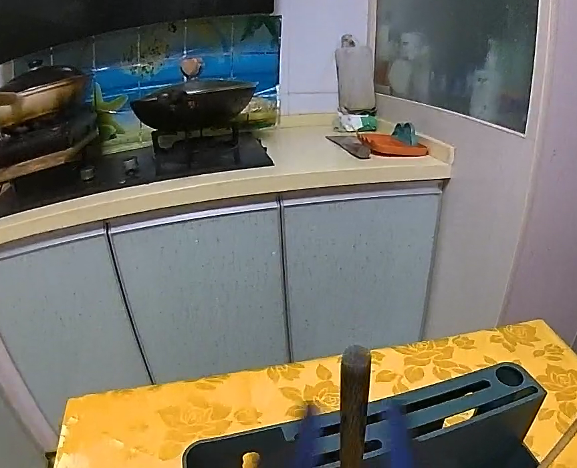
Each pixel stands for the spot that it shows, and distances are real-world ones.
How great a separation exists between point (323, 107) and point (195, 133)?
46.7 cm

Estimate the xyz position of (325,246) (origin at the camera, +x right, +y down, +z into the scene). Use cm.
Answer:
(8.1, 2.8, 91.6)

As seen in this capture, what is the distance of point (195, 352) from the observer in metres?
0.954

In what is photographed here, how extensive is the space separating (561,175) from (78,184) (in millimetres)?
1012

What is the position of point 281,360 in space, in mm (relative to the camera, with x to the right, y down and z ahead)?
(-22, 322, 1021)

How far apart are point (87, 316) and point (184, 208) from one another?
0.337 m

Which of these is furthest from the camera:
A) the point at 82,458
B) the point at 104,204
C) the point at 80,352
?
the point at 80,352

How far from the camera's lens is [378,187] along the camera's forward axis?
34.94 inches

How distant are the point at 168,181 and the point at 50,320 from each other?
0.417 meters

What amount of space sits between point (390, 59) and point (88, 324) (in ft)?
3.597

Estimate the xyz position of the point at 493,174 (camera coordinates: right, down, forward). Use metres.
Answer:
(0.395, -0.132, 0.741)

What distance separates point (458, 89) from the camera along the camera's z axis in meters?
0.840

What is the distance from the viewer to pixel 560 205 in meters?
0.667

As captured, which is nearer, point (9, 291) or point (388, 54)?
point (9, 291)

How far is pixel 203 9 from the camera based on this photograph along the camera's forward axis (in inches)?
40.59

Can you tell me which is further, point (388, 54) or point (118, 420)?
point (388, 54)

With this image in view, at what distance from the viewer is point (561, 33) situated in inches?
20.65

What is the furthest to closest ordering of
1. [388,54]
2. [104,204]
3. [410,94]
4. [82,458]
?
1. [388,54]
2. [410,94]
3. [104,204]
4. [82,458]

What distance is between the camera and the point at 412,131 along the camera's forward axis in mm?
951

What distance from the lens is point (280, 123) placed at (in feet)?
4.391

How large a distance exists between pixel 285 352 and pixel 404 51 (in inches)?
35.33

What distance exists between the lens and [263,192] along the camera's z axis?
0.831m

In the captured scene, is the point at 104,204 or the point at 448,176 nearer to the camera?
the point at 104,204
